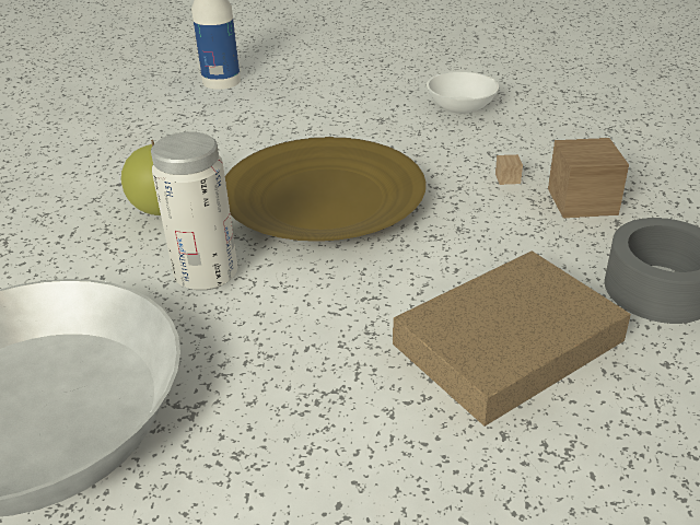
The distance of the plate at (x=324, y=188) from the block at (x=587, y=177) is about 29 centimeters.
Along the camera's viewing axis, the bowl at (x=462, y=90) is 110 centimeters out.
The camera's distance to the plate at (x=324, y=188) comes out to 90 centimeters.
